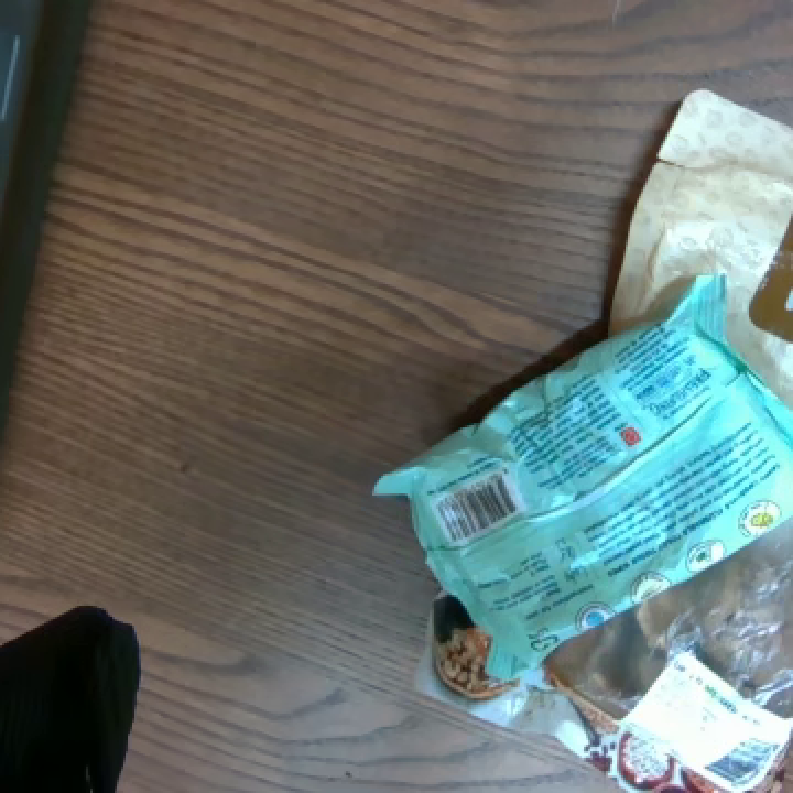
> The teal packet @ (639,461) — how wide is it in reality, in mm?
The teal packet @ (639,461) is roughly 74 millimetres across.
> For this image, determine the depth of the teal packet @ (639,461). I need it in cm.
The teal packet @ (639,461) sits 21.4 centimetres from the camera.
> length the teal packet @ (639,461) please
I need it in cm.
In real life, the teal packet @ (639,461) is about 11.5 centimetres long.
